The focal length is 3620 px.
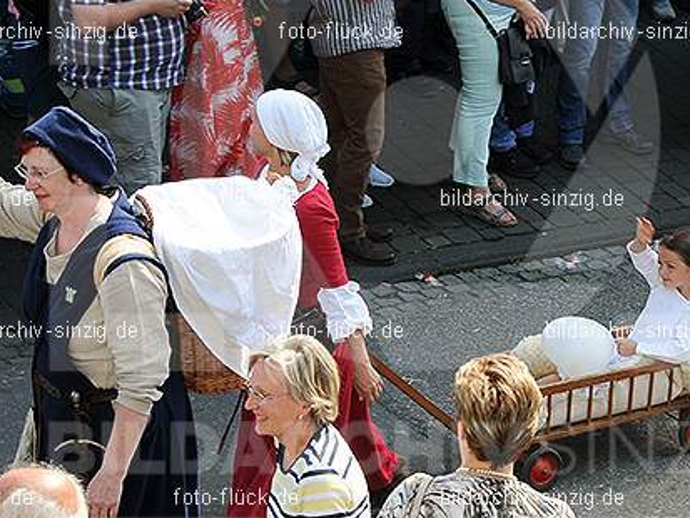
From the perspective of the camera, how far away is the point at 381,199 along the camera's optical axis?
20.1 metres

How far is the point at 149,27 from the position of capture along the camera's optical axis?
16917 millimetres

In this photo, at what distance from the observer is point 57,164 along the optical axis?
11.3 metres

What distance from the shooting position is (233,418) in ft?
47.6

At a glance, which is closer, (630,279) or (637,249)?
(637,249)

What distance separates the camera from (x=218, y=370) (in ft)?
39.6

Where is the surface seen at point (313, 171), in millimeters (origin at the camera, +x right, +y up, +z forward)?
(-118, 326, 13463)

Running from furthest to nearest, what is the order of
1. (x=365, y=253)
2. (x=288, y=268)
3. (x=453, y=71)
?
(x=453, y=71) → (x=365, y=253) → (x=288, y=268)

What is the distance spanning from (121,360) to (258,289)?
0.95 m

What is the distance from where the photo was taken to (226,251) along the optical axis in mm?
11746

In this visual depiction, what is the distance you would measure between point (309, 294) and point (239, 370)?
5.66 ft

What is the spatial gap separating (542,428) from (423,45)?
7640 mm

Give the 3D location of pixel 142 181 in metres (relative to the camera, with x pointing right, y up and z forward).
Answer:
(-0.96, 0.37, 17.21)

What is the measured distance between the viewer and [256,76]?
18.7 m

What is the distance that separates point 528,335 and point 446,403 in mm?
1399

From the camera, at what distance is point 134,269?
36.5 ft

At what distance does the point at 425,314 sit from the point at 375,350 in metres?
0.76

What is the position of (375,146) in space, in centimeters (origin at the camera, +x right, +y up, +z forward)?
(15, 58, 1848)

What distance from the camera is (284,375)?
10878 millimetres

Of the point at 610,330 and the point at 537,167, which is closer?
the point at 610,330

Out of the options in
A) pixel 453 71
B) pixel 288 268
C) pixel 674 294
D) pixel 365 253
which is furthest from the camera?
pixel 453 71

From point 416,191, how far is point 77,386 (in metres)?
8.80

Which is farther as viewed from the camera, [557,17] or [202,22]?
[557,17]
